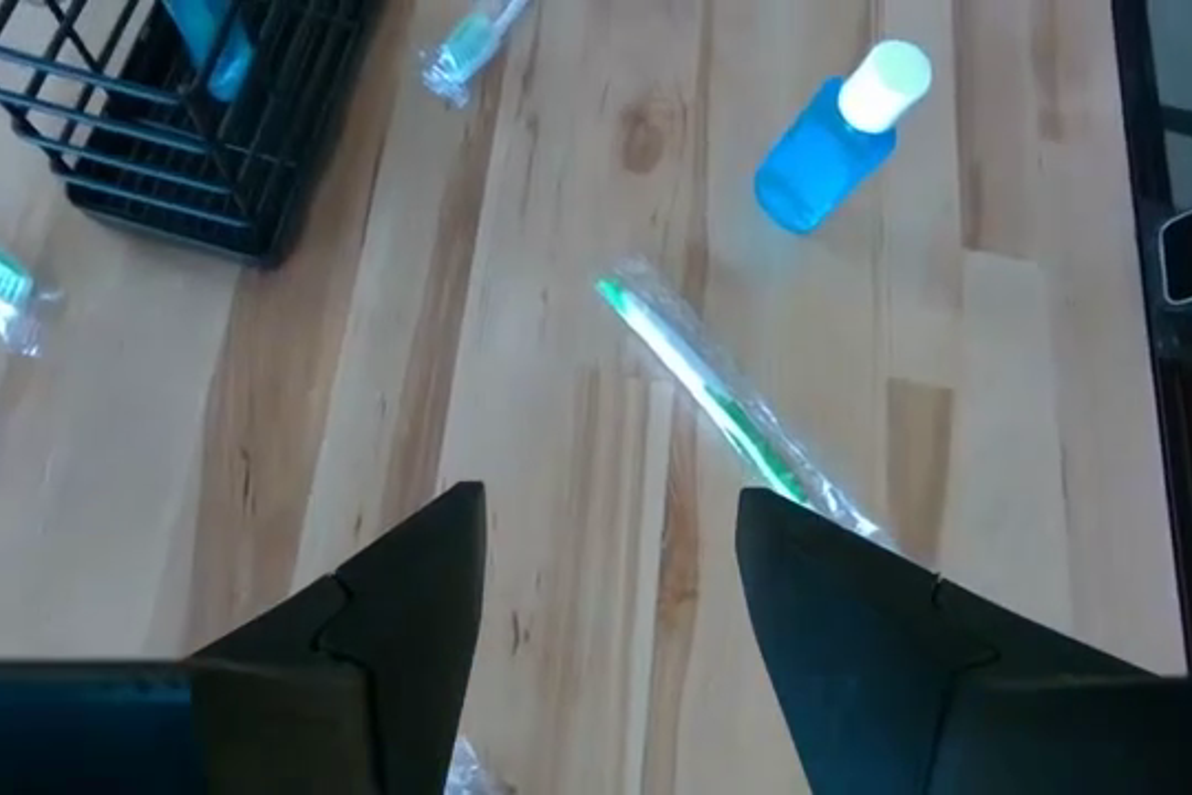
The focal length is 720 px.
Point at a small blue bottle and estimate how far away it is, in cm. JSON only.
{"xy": [835, 146], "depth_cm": 26.3}
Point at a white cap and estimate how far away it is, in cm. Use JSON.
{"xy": [888, 85], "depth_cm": 23.2}
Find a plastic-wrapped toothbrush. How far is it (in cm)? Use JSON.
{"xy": [458, 58], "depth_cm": 30.1}
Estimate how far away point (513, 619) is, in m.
0.26
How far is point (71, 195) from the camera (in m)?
0.26
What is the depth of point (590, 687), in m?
0.26
